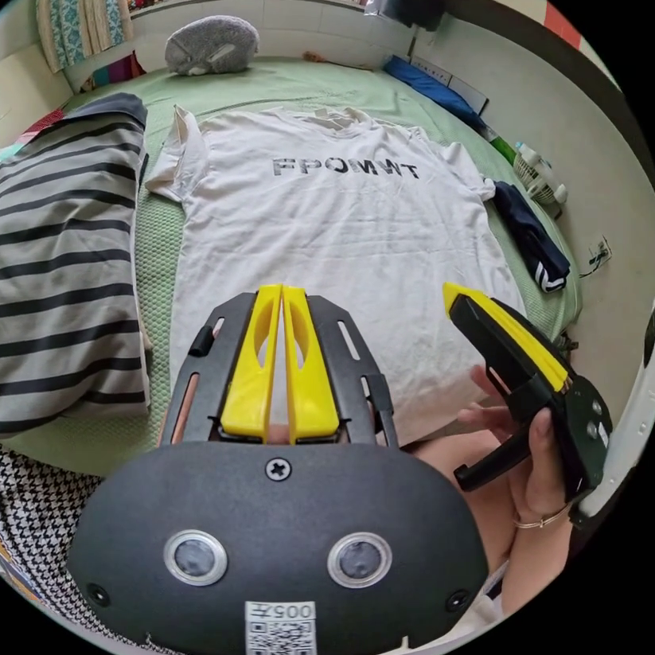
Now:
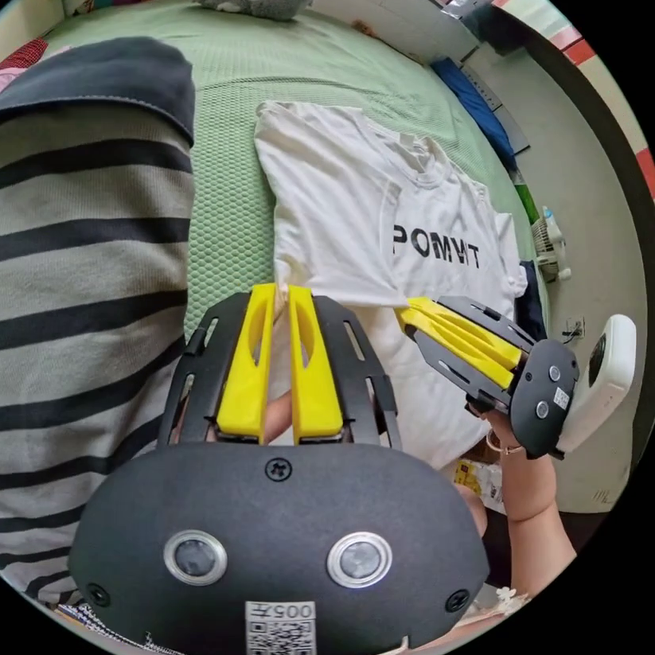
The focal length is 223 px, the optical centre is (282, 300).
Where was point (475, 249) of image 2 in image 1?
[411, 167]
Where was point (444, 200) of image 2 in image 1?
[365, 140]
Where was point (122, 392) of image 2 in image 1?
[95, 195]
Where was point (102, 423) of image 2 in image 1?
[80, 204]
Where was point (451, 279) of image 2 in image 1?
[378, 185]
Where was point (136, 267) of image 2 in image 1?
[115, 156]
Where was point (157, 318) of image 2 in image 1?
[120, 177]
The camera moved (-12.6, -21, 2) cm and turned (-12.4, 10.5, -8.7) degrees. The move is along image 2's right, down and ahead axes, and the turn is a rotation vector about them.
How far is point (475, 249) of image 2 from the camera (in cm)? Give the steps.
Match in image 1: (411, 167)
Lens distortion: too large to triangulate
Depth by eye: about 32.0 cm
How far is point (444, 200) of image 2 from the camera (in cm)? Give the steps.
Match in image 1: (365, 140)
Lens distortion: too large to triangulate
Depth by eye: about 31.8 cm
